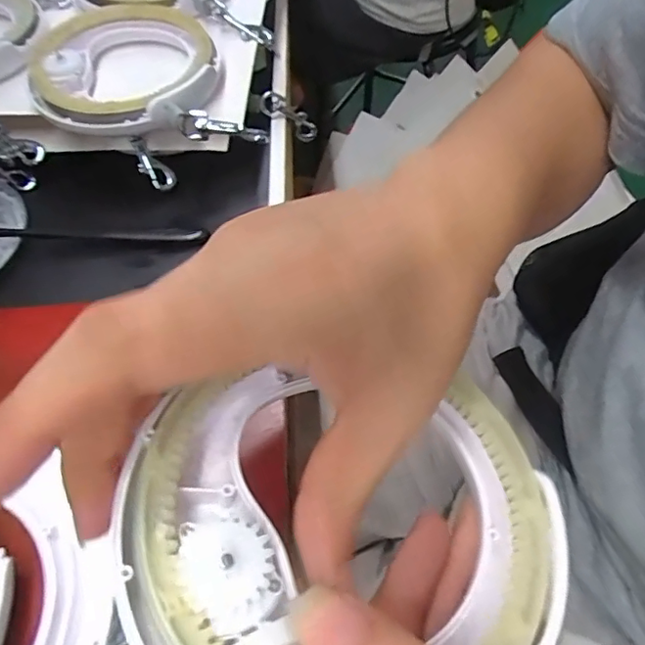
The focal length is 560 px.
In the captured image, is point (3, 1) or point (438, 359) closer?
point (438, 359)

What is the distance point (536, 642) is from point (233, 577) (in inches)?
3.33

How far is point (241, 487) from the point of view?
176 mm

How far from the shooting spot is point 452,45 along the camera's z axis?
1.054m

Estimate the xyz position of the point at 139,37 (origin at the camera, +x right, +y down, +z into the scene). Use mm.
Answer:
(-140, -219, 421)

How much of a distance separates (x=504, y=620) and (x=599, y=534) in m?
0.225

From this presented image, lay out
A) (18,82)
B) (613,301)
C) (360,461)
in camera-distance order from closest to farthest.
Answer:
1. (360,461)
2. (613,301)
3. (18,82)

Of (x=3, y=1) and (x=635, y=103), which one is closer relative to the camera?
(x=635, y=103)

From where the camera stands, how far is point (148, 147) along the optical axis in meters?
0.400

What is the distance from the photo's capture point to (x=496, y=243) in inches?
7.60

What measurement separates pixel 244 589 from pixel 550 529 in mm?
94

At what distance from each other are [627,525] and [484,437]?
173 millimetres

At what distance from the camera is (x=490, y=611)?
166 millimetres

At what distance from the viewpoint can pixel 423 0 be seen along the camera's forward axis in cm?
88.4

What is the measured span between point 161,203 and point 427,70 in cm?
86.9

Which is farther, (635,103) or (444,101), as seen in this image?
(444,101)

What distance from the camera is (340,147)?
1.012m

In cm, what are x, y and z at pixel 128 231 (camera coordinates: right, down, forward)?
(-13.2, -6.3, 38.4)

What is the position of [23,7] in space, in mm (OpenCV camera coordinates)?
(-231, -245, 427)

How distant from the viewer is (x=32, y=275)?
37.8cm

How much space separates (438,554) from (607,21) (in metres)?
0.271

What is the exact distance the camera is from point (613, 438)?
32.3 centimetres

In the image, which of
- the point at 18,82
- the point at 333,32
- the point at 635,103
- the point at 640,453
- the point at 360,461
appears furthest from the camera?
the point at 333,32
